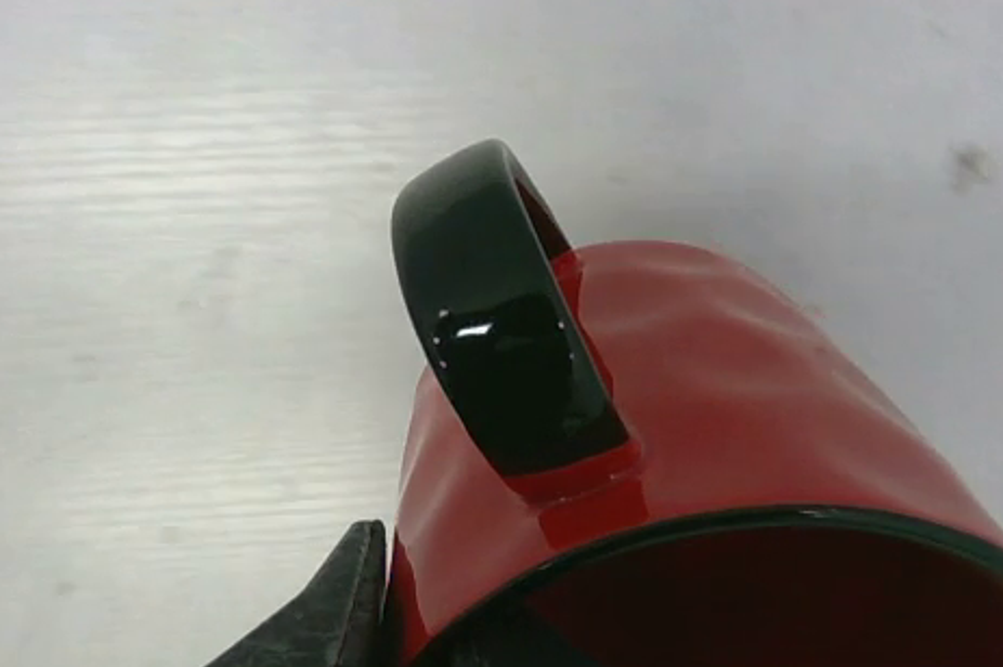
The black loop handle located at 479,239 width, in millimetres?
16
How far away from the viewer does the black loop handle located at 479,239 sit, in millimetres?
94
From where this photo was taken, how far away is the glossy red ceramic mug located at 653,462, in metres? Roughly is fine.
0.10
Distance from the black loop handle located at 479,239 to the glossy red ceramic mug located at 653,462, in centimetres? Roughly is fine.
3
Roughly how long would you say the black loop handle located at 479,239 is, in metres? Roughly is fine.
0.04
